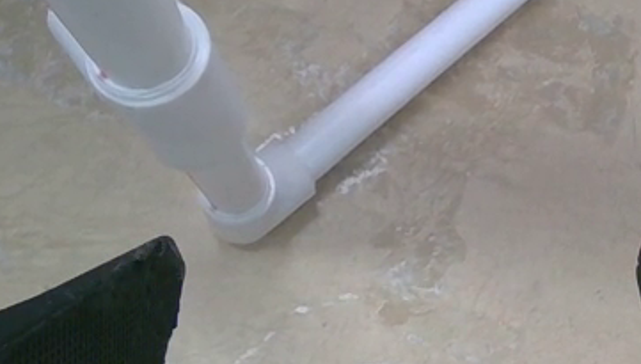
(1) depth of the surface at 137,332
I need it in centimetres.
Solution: 13.6
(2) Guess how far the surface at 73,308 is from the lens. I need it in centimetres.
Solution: 11.5
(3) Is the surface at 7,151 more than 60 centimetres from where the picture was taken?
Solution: no
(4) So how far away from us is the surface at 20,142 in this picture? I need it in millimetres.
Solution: 415
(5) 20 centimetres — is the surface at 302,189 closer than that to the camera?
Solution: no
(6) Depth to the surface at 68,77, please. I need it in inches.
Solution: 16.8
